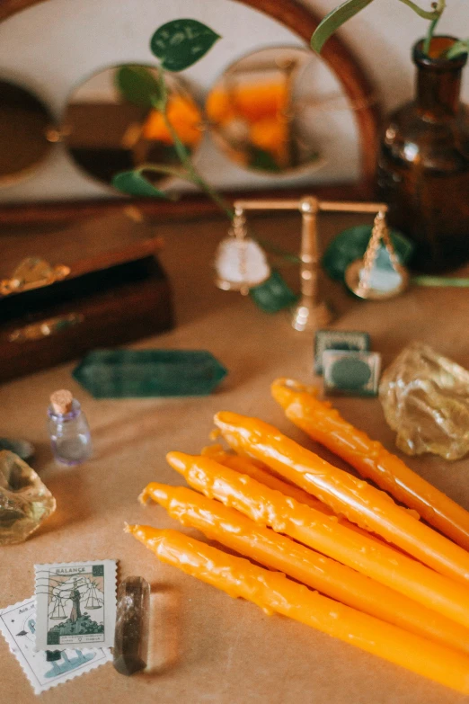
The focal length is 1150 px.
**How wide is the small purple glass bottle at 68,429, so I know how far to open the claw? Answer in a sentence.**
The width of the small purple glass bottle at 68,429 is 0.015 m.

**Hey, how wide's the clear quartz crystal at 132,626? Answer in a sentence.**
The width of the clear quartz crystal at 132,626 is 0.011 m.

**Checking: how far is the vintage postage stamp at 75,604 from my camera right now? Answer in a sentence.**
From the viewpoint of this photo, the vintage postage stamp at 75,604 is 0.390 m away.

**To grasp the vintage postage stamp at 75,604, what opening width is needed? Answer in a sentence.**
In reality, the vintage postage stamp at 75,604 is 0.028 m wide.

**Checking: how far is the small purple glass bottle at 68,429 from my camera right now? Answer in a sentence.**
Along the camera's viewing axis, the small purple glass bottle at 68,429 is 0.430 m out.

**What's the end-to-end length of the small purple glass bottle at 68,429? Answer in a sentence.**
Measured along its longest side, the small purple glass bottle at 68,429 is about 0.028 m.

